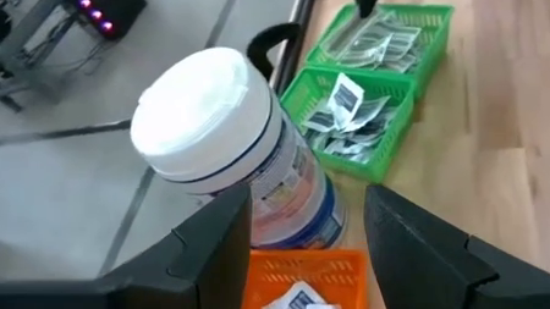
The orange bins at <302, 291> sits 0.38 metres from the camera.
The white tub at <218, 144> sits 0.26 metres from the camera.
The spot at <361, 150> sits 0.43 metres from the camera.
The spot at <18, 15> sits 3.10 metres from the camera.
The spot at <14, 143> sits 3.10 metres from the camera.
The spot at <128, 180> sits 2.13 metres from the camera.
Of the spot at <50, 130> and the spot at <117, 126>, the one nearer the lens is the spot at <117, 126>.
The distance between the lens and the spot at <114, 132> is 2.49 metres.
